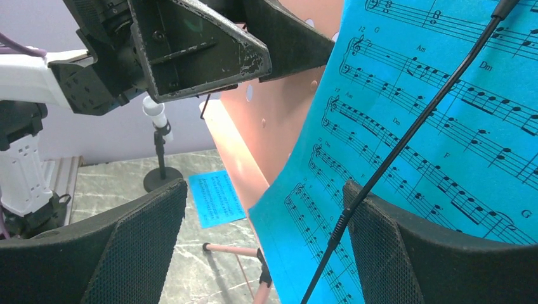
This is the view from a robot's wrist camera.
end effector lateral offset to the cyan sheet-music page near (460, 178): Right by 8.3 cm.
